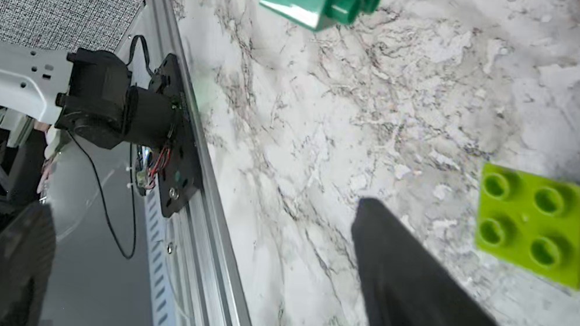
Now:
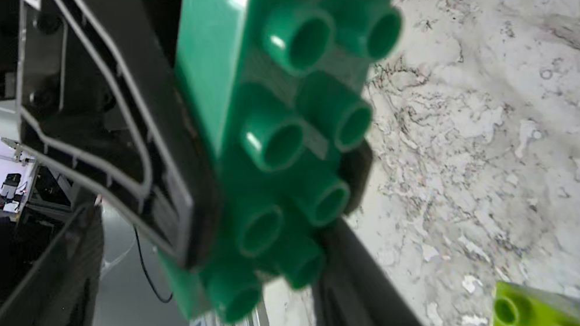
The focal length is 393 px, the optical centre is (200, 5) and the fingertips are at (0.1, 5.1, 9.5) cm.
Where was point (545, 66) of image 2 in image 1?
out of view
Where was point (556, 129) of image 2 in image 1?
[522, 44]
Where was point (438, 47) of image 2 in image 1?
out of view
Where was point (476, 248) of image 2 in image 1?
[446, 159]
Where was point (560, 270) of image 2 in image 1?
[525, 166]
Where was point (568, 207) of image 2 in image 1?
[532, 110]
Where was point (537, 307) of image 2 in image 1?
[524, 177]
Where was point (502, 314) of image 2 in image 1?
[491, 189]
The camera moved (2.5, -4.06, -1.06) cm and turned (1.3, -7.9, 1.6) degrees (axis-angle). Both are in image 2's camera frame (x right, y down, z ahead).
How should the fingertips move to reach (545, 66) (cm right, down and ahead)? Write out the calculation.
Same point in image 1: out of view, so can't triangulate
Depth ≈ 21.8 cm
Right of the camera ≈ 19.2 cm
Down from the camera ≈ 3.2 cm
From the fingertips = (right, down, depth) - fingertips = (19.2, 3.2, 21.8) - (0.1, 5.1, 9.5) = (19.1, -1.9, 12.3) cm
Between the fingers? no
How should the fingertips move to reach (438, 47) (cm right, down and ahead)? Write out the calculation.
Same point in image 1: out of view, so can't triangulate
Depth ≈ 28.2 cm
Right of the camera ≈ 17.2 cm
Down from the camera ≈ 2.9 cm
From the fingertips = (right, down, depth) - fingertips = (17.2, 2.9, 28.2) - (0.1, 5.1, 9.5) = (17.1, -2.2, 18.7) cm
Between the fingers? no
